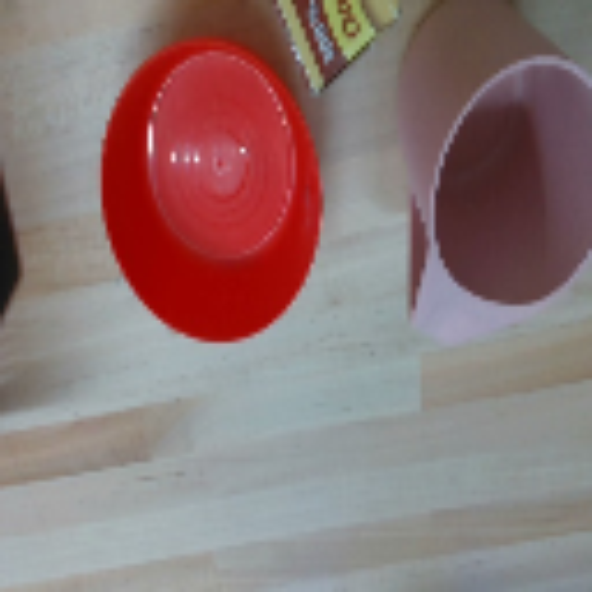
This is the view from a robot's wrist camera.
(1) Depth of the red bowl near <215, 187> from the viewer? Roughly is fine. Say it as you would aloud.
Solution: Thirty-five centimetres.
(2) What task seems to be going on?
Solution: It's not clear from this photo, as nothing is visibly being held or moved.
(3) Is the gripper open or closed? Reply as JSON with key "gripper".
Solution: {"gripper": "unclear"}
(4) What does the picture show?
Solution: A red bowl lying upside down, a pink cup-like container and part of a yellow and brown packet on a light wooden surface, with a dark object at the left edge.
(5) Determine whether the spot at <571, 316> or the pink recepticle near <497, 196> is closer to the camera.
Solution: The pink recepticle near <497, 196>.
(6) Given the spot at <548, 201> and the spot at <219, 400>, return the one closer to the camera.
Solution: The spot at <548, 201>.
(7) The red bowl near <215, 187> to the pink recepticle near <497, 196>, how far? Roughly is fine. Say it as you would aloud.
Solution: Seventeen centimetres.
